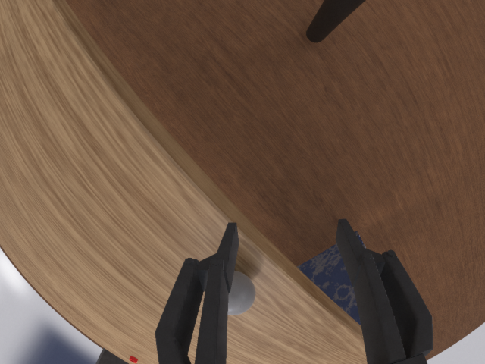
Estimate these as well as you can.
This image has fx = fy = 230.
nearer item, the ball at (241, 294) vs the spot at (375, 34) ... The ball at (241, 294).
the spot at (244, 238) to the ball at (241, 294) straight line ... 1.9 inches.
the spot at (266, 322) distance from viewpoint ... 9.5 inches.
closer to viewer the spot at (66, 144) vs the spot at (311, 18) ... The spot at (66, 144).
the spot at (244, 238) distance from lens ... 7.6 inches.
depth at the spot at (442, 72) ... 31.1 inches.
